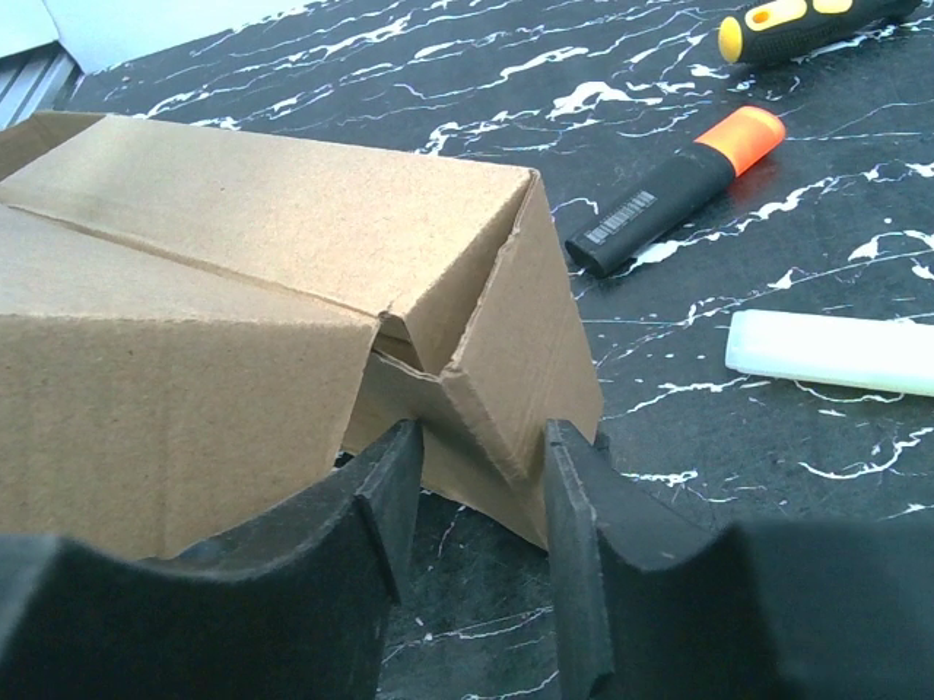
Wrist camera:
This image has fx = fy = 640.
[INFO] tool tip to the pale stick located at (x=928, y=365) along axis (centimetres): 3.3
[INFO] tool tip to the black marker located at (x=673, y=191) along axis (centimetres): 13.1
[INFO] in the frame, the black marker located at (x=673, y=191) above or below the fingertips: above
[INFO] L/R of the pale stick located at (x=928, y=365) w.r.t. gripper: right
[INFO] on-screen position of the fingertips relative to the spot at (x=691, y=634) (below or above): above
